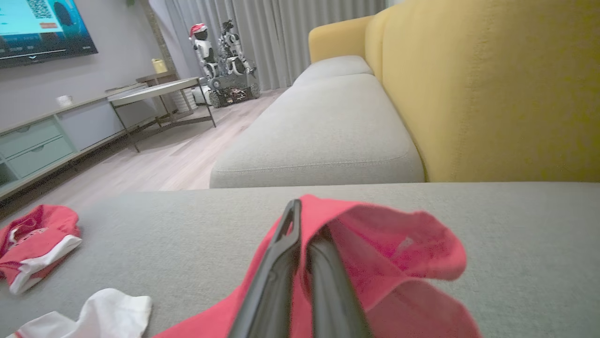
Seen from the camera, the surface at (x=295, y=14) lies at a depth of 3100 mm.
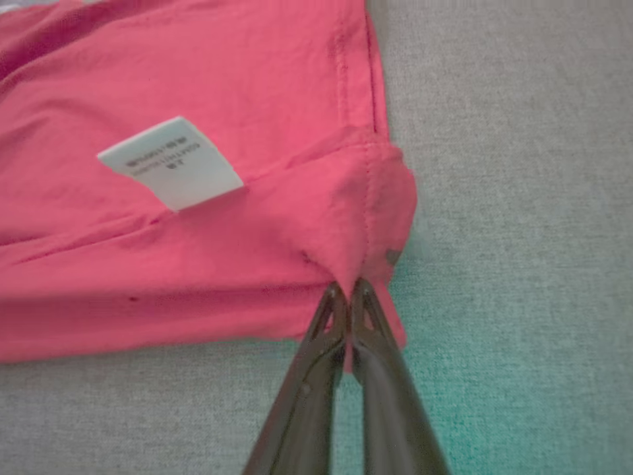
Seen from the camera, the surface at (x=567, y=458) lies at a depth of 95 mm.
